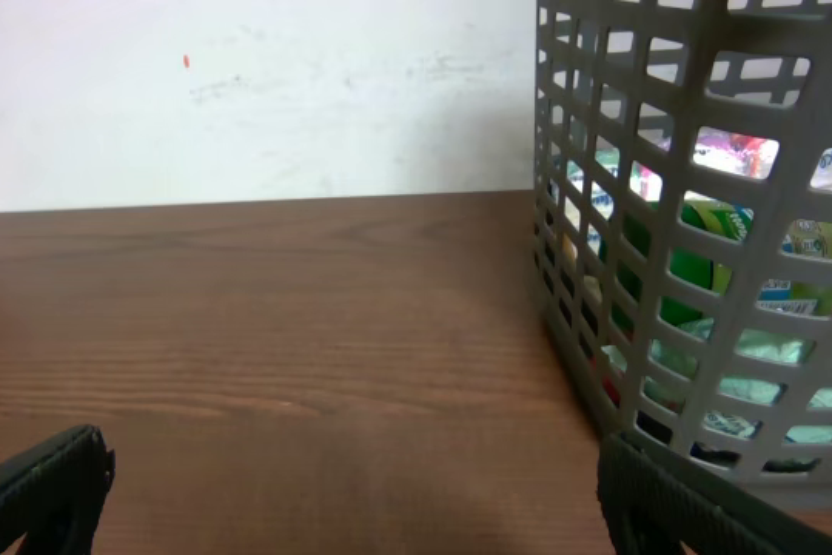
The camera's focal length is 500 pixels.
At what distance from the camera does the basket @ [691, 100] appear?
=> Approx. 15.8 centimetres.
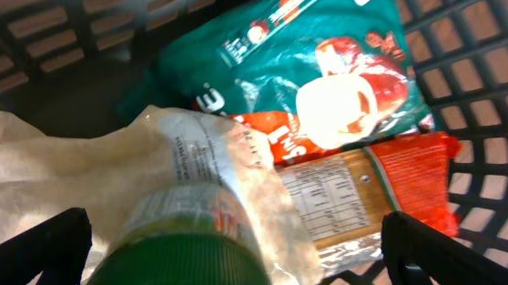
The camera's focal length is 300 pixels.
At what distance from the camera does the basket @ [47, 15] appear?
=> Approx. 14.0 centimetres.
